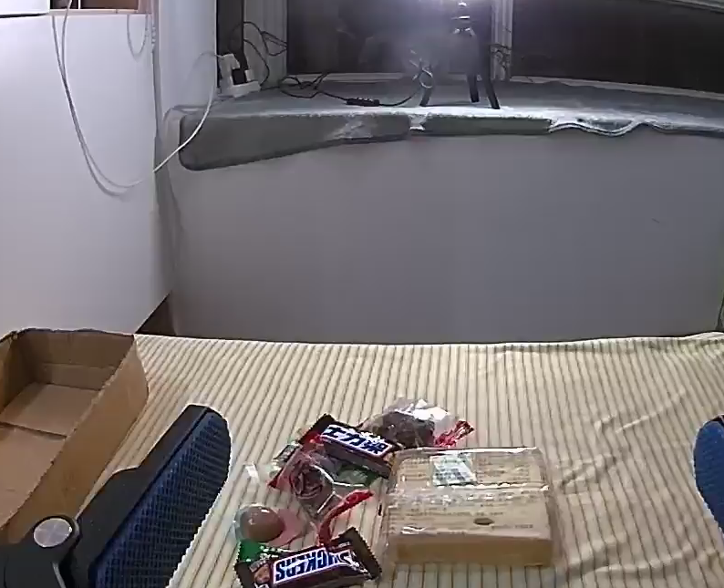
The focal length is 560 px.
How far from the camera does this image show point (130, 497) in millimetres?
82

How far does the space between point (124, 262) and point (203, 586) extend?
662 millimetres

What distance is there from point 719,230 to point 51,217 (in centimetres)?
111.8

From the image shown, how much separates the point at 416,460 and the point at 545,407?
0.511 feet

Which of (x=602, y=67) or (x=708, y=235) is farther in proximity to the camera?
(x=602, y=67)

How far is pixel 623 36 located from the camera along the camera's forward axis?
1.439 m

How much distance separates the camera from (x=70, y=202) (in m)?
0.702

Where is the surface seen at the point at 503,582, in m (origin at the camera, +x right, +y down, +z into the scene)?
(0.081, 0.182, 0.310)

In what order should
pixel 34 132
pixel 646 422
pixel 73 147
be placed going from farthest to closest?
pixel 73 147 → pixel 34 132 → pixel 646 422

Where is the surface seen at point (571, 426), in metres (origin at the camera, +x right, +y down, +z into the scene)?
(0.175, 0.116, 0.449)

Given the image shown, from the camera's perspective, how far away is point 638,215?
36.08 inches

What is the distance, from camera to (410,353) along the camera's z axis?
57.2 cm

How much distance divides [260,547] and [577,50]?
1.604m

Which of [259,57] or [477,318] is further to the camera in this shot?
[259,57]

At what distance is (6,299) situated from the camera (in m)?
0.573

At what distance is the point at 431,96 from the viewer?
39.00 inches

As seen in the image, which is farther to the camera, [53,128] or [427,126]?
[427,126]

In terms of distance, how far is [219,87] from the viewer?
122.5 centimetres

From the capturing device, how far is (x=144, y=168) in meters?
0.917

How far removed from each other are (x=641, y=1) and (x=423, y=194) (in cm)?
110.8

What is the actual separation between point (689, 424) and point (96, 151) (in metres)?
0.825

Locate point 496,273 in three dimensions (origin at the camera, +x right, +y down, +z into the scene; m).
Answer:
(0.241, -0.036, 0.992)

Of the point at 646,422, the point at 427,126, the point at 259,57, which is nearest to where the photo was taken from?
the point at 646,422
